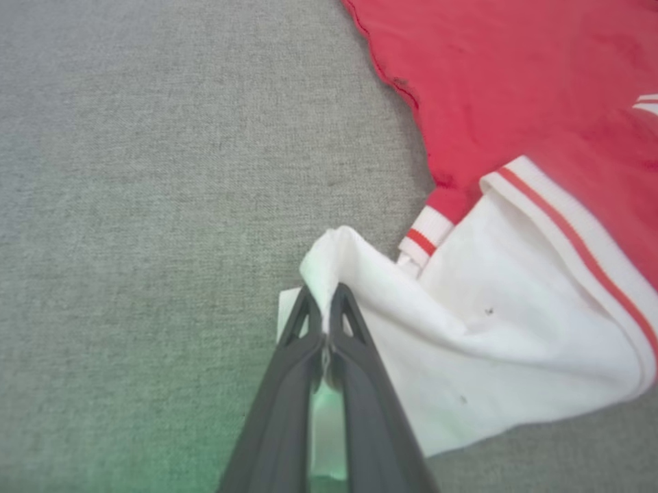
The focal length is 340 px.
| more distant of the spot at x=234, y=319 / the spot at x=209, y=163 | The spot at x=209, y=163. |
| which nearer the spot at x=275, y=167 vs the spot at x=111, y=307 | The spot at x=111, y=307. |
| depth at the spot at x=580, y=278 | 9.3 cm. |
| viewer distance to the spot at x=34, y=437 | 9.9 cm. |
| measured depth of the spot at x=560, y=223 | 9.6 cm. |
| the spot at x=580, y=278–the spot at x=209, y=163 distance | 13.4 cm. |
